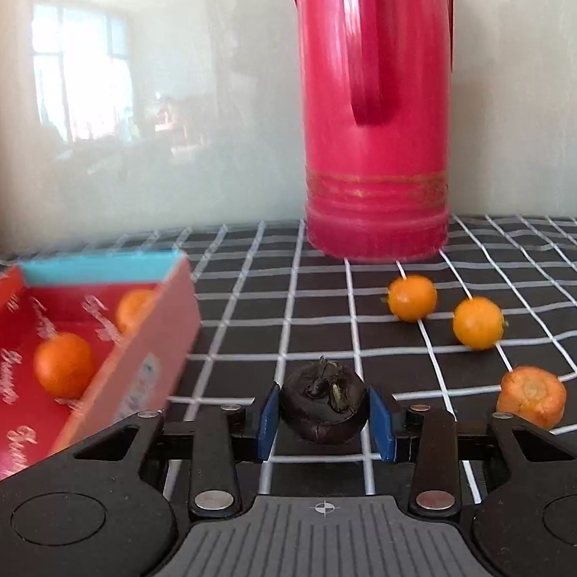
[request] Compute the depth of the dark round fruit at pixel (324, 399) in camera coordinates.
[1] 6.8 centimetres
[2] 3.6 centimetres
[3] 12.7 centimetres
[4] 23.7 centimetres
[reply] [3]
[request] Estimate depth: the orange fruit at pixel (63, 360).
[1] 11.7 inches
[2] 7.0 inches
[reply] [2]
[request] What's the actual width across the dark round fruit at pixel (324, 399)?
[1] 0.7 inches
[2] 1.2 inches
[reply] [2]
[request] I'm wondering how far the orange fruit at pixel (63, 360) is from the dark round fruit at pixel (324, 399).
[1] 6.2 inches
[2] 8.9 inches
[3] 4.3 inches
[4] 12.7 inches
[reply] [1]
